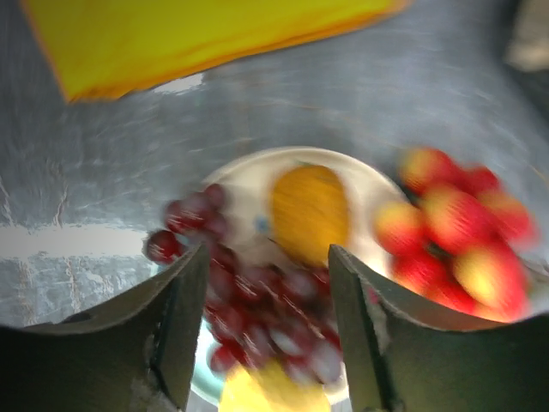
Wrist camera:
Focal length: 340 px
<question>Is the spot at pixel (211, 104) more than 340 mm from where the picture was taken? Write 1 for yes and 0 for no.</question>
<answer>0</answer>
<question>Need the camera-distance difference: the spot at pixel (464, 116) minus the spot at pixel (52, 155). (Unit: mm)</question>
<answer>about 60 mm</answer>
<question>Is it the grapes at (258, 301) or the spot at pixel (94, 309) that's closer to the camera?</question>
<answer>the spot at pixel (94, 309)</answer>
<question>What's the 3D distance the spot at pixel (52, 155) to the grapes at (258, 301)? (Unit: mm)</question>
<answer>about 157 mm</answer>
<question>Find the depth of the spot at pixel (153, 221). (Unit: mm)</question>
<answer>about 231 mm</answer>
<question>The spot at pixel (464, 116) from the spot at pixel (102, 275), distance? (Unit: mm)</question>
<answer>about 300 mm</answer>
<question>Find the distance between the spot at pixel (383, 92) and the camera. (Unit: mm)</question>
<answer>about 251 mm</answer>
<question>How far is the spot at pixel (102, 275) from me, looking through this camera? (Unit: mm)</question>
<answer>about 229 mm</answer>
